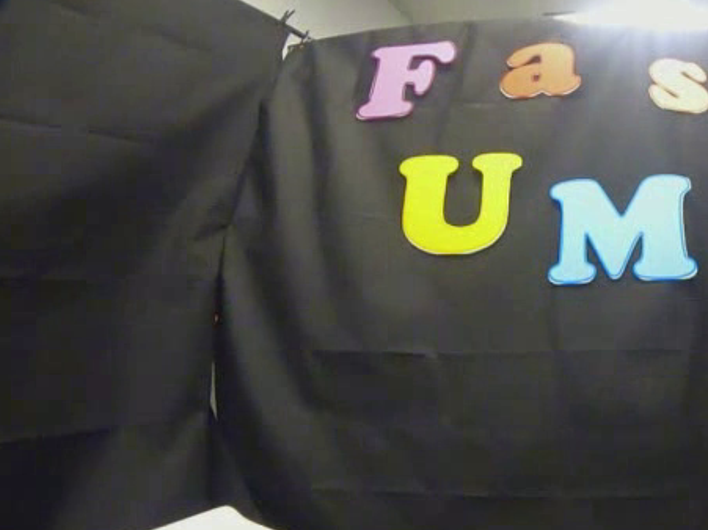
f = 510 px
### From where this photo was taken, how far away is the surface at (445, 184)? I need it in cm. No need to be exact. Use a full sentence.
Along the camera's viewing axis, the surface at (445, 184) is 132cm out.

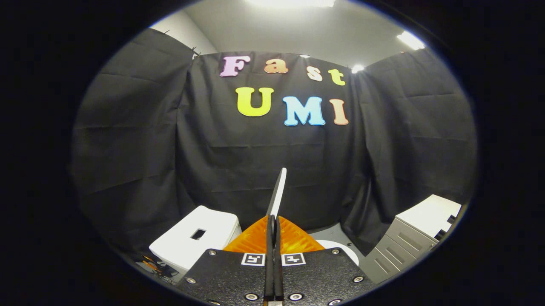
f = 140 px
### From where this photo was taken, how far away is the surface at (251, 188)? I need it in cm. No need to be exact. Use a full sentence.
Along the camera's viewing axis, the surface at (251, 188) is 103cm out.

